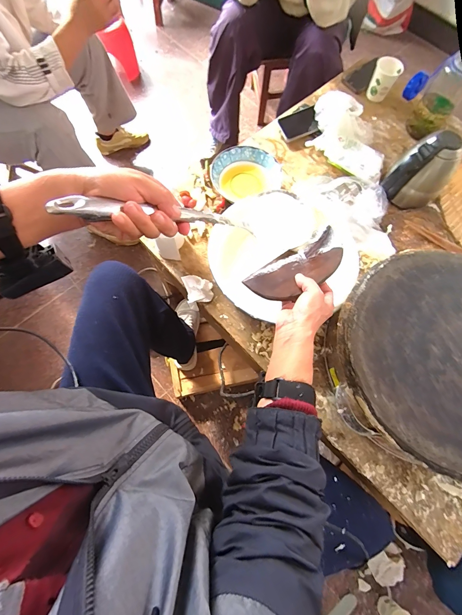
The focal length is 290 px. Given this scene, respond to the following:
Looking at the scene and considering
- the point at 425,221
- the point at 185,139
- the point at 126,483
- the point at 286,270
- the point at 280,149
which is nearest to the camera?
the point at 126,483

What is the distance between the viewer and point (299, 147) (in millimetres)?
795

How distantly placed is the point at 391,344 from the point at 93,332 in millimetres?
512

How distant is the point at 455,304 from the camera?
1.622 feet

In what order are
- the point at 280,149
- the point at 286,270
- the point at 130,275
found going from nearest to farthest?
the point at 286,270 < the point at 130,275 < the point at 280,149

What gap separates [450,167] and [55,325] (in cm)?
127.6

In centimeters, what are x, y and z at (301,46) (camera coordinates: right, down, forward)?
(22.6, -84.3, 93.6)

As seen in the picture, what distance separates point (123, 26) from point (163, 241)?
1259mm

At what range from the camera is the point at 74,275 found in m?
1.148

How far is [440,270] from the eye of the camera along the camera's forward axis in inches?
20.47

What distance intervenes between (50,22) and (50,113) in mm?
335

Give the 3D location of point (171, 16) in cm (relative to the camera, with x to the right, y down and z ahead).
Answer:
(-34.6, -170.2, 169.3)

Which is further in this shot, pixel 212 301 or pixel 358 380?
pixel 212 301

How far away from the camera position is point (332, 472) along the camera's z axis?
627 millimetres

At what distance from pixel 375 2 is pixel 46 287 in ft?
7.264

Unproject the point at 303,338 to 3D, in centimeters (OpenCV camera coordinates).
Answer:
(9.1, 3.9, 36.3)

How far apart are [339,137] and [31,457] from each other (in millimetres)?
883

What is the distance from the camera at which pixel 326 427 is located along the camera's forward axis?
1.867ft

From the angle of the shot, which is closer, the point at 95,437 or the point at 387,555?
the point at 95,437

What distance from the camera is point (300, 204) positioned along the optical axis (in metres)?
0.489

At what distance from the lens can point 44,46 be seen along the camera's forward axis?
69.6cm

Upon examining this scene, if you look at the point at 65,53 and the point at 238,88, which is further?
the point at 238,88

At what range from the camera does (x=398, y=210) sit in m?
0.720
